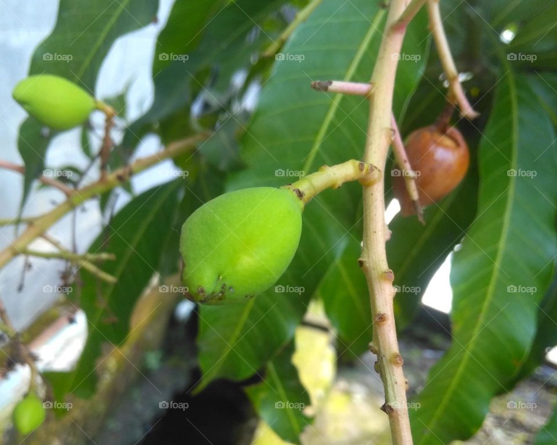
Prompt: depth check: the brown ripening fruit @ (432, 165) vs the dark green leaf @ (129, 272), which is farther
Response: dark green leaf

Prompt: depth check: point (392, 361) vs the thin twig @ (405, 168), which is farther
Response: thin twig @ (405, 168)

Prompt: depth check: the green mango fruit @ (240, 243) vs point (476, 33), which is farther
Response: point (476, 33)

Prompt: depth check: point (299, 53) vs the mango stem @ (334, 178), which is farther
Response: point (299, 53)

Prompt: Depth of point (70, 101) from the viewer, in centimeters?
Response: 24.7

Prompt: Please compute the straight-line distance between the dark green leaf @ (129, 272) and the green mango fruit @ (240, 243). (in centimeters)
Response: 21.2

